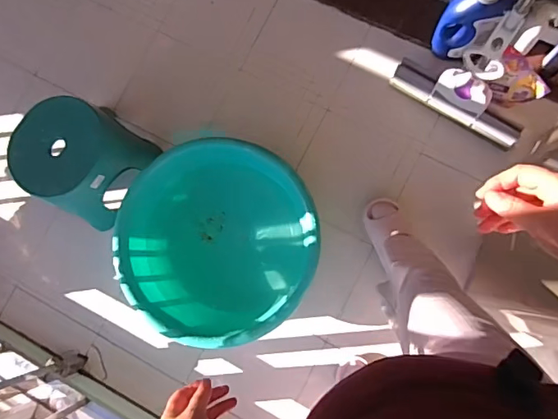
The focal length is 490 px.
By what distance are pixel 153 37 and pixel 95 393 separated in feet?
3.528

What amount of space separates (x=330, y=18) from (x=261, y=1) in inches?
8.80

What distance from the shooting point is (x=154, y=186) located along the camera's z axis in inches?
54.04

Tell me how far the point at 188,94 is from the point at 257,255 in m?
0.544

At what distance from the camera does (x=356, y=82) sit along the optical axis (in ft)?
4.759

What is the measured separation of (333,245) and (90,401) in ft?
2.518

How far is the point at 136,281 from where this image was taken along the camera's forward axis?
1.297 meters

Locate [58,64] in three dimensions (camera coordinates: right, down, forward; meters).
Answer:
(-0.722, -0.475, 1.603)

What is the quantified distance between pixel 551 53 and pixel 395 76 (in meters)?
0.410

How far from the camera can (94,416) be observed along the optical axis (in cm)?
124.6

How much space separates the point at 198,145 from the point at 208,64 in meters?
0.290

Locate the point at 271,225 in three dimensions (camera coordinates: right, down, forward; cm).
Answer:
(-2.3, 4.6, 141.2)

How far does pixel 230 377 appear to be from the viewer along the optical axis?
1401mm

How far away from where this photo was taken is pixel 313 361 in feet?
4.514

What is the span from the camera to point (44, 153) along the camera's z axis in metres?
1.263

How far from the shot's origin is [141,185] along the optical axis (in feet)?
4.369

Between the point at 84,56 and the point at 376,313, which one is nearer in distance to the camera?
the point at 376,313

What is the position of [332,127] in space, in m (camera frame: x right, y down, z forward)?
(0.161, -0.245, 1.465)

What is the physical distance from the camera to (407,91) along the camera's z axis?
1.405 m
